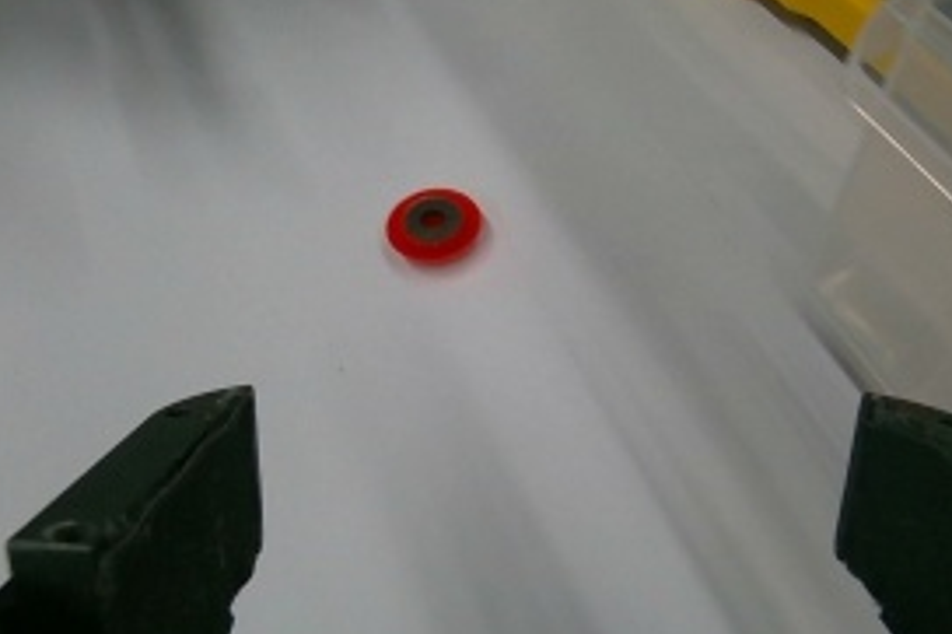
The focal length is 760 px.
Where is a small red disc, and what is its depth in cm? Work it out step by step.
Pixel: (435, 215)
Endpoints: (390, 225), (481, 225)
Size in pixels = 481 - 390 = 91 px
True size: about 2.8 cm
Depth = focal length * true size / size in pixels = 760 * 2.8 / 91 = 23.4 cm
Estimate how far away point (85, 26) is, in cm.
31.5
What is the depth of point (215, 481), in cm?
7.8
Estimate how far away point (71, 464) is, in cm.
20.9
